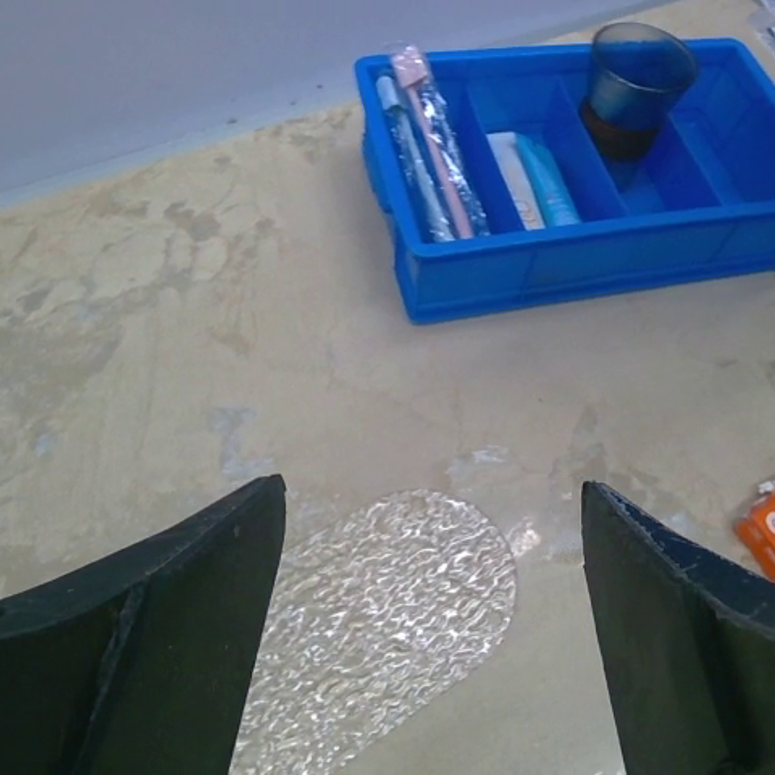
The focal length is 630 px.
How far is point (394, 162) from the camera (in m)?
0.43
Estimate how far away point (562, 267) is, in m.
0.46
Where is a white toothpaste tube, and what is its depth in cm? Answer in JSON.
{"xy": [504, 138], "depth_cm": 55.0}
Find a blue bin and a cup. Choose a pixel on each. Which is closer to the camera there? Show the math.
Blue bin: pixel (733, 186), depth ≈ 57.8 cm
Cup: pixel (643, 68), depth ≈ 51.1 cm
Compare the depths: 51.1 < 57.8
Answer: cup
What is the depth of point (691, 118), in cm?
60.8
